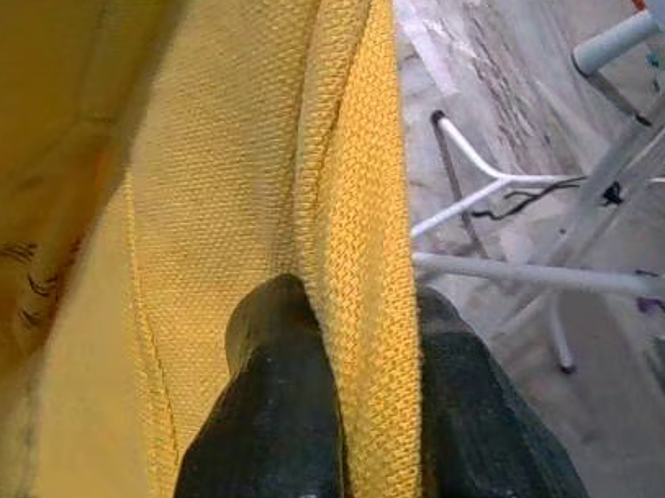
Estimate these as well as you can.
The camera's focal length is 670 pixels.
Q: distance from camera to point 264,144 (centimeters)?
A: about 8.9 centimeters
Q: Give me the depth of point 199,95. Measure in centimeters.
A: about 10.5 centimeters
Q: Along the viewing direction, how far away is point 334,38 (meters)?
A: about 0.073 meters
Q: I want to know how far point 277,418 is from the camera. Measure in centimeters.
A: about 5.9 centimeters
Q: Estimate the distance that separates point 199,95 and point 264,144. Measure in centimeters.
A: about 2.3 centimeters
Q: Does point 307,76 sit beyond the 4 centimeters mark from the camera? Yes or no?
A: yes
